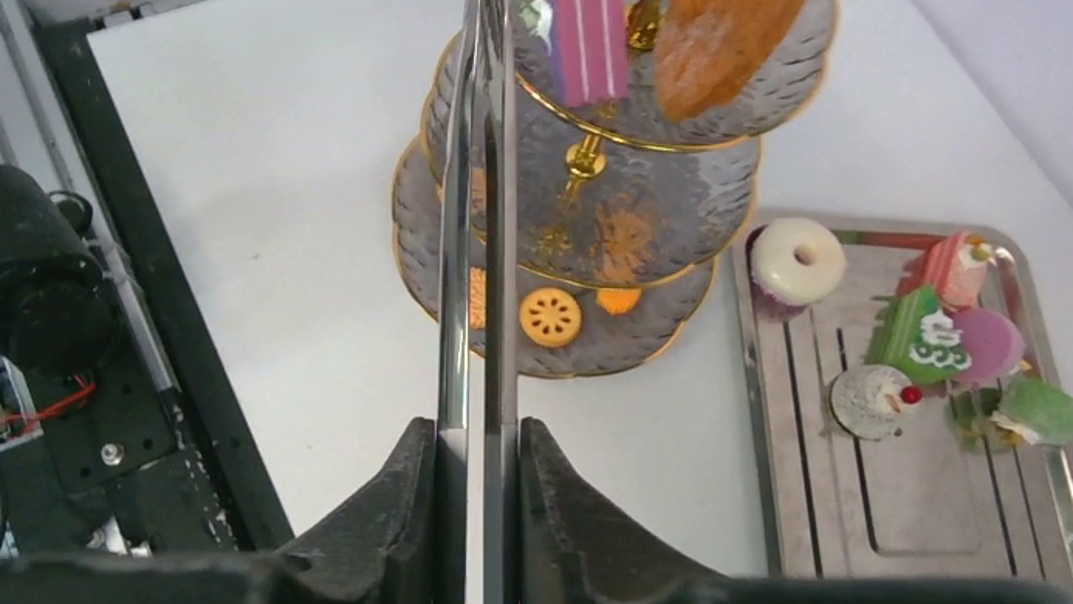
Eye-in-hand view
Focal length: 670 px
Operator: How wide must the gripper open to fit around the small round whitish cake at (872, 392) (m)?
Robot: 0.051
